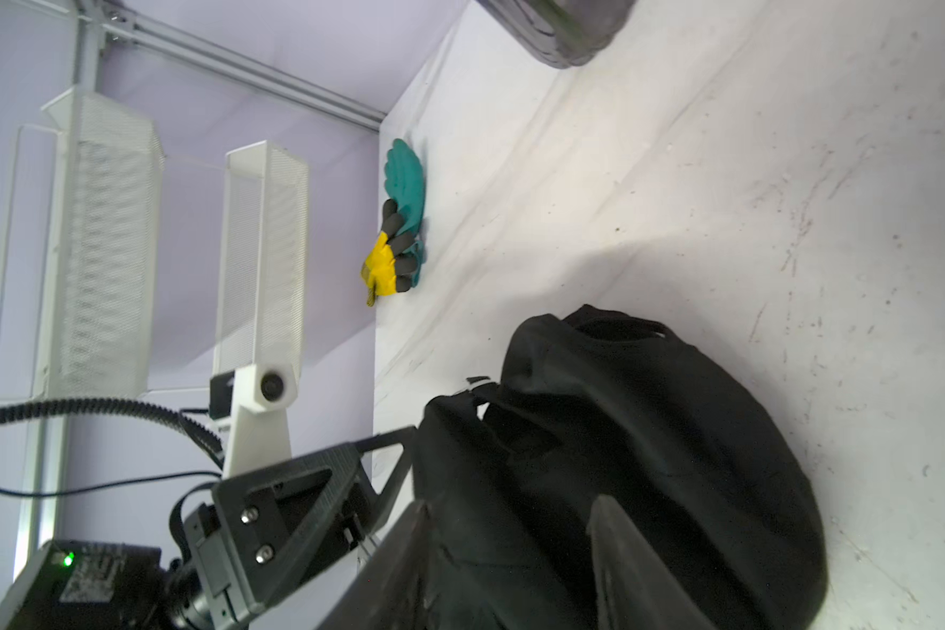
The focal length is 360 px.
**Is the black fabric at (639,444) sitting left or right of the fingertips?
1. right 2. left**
1

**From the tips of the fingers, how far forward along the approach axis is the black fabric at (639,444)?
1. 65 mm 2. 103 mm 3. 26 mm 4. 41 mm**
1

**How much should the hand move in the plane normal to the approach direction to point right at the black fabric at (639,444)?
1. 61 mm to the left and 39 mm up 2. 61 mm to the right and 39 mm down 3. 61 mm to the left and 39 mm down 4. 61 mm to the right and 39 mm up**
2

